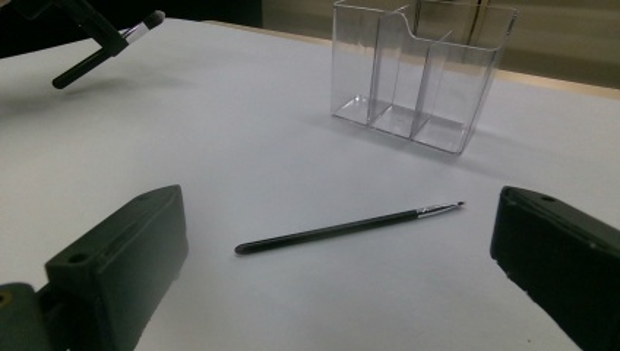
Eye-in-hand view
I'd like the distance from the camera to the spot at pixel (585,57). Give it in mm. Answer in JSON.
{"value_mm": 1195}
i need the depth for the thin black liner brush at (351,225)
Give it in mm. Answer in JSON.
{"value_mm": 198}
Estimate the distance from the camera to the spot at pixel (454,242). Give it in mm. Answer in JSON.
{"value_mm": 191}
Distance of the spot at pixel (221,218) from the lens, in mm? Answer in JSON.
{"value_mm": 210}
